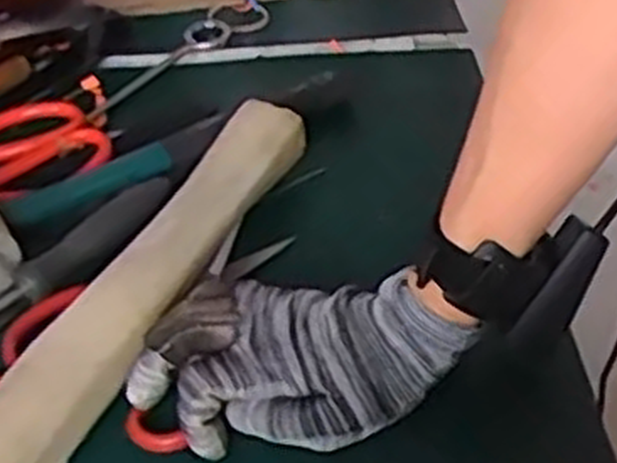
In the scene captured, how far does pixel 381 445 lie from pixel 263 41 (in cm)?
35.4

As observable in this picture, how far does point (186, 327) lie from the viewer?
1.505ft

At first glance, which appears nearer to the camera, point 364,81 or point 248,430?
point 248,430

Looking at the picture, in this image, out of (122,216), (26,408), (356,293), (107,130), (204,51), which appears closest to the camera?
(26,408)

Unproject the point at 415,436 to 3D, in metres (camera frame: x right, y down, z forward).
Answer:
(0.052, 0.100, 0.479)

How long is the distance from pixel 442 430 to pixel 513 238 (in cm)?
11.1

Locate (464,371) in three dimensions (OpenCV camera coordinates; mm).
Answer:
(76, 68, 479)

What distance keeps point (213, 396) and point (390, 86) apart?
30.0 centimetres

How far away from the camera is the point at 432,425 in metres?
0.480

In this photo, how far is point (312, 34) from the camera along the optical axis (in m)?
0.729

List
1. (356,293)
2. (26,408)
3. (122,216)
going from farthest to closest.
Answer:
(122,216) > (356,293) > (26,408)

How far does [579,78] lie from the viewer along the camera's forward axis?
37.7 centimetres

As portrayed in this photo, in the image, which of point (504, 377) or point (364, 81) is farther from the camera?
point (364, 81)

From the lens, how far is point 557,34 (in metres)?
0.373

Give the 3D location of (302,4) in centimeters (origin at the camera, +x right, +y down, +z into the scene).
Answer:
(-0.4, -17.3, 75.9)

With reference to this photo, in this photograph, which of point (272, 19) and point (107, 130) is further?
point (272, 19)

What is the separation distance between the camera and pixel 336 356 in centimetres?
45.0

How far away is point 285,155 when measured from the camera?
58.2 centimetres

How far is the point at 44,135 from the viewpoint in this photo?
0.624m

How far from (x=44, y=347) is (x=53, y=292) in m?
0.073

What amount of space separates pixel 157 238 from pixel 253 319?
85 mm

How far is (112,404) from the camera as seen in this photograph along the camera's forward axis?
18.57 inches

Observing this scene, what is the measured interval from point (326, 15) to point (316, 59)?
73mm
